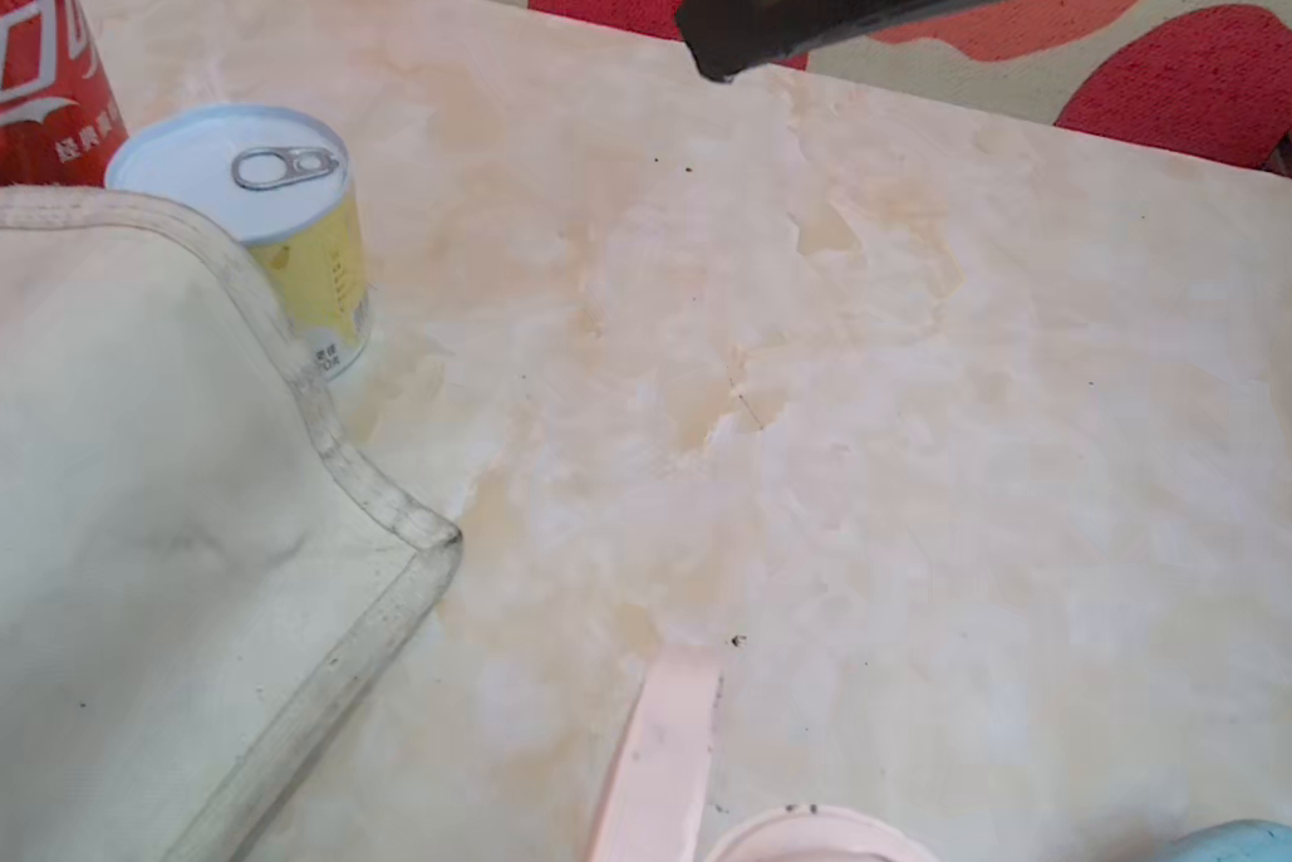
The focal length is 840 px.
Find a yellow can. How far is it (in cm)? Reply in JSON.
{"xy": [255, 166], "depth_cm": 27.3}
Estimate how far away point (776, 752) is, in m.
0.224
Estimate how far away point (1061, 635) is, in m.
0.250
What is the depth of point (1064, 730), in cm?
23.2
